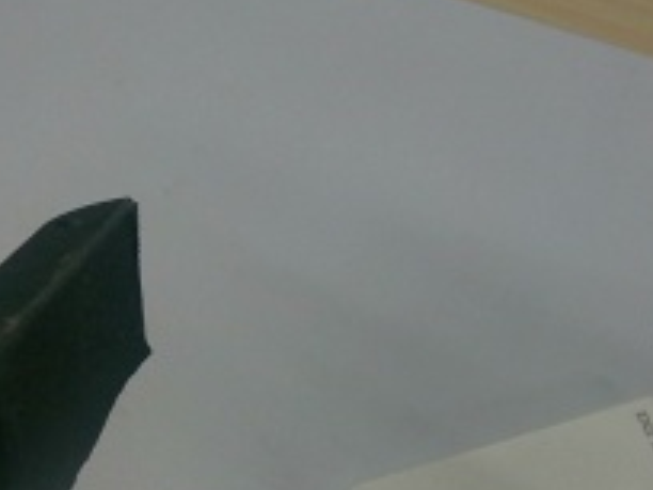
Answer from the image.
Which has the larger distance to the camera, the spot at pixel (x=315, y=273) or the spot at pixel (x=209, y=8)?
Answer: spot at pixel (x=209, y=8)
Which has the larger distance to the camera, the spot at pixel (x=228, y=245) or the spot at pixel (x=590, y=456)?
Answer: spot at pixel (x=228, y=245)
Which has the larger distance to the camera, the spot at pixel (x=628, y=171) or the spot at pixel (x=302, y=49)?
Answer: spot at pixel (x=302, y=49)
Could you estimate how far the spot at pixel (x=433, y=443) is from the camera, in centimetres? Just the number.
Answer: 20.1
